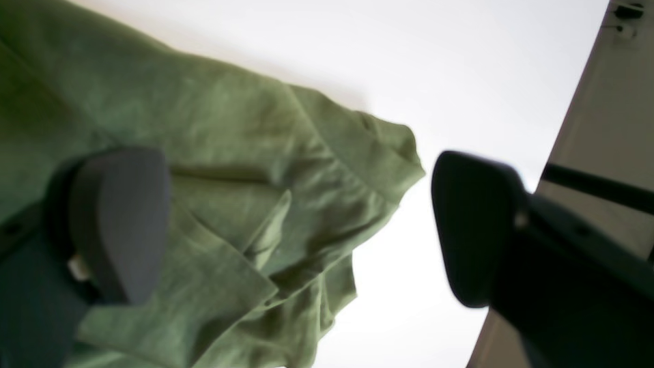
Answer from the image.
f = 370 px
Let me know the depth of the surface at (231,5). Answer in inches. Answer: I'd estimate 6.9in.
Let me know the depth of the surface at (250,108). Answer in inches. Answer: I'd estimate 6.3in.
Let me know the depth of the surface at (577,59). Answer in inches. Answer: I'd estimate 12.1in.
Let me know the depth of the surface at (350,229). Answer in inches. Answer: I'd estimate 7.4in.
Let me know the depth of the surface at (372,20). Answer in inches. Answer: I'd estimate 8.4in.
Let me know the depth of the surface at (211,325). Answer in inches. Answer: I'd estimate 6.5in.
